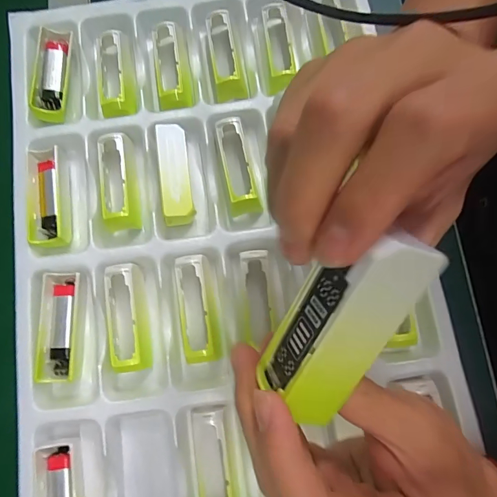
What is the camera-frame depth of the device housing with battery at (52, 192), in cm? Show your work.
Edge pixels: (52, 147), (51, 250)
Physical span across the view ≈ 8.4 cm
Span in pixels = √((52 - 51)² + (250 - 147)²) = 103 px
Focal length ≈ 380 px
Depth = focal length · physical span / span in pixels = 380 · 8.4 / 103 = 31.0 cm
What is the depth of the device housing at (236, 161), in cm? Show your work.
Edge pixels: (227, 117), (247, 215)
Physical span across the view ≈ 8.1 cm
Span in pixels = √((247 - 227)² + (215 - 117)²) = 100 px
Depth = focal length · physical span / span in pixels = 380 · 8.1 / 100 = 30.8 cm
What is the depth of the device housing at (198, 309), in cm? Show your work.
Edge pixels: (188, 256), (205, 362)
Physical span across the view ≈ 8.2 cm
Span in pixels = √((205 - 188)² + (362 - 256)²) = 107 px
Depth = focal length · physical span / span in pixels = 380 · 8.2 / 107 = 29.1 cm
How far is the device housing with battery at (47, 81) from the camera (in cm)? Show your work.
Edge pixels: (55, 31), (45, 122)
Physical span across the view ≈ 7.9 cm
Span in pixels = √((55 - 45)² + (122 - 31)²) = 92 px
Depth = focal length · physical span / span in pixels = 380 · 7.9 / 92 = 32.6 cm
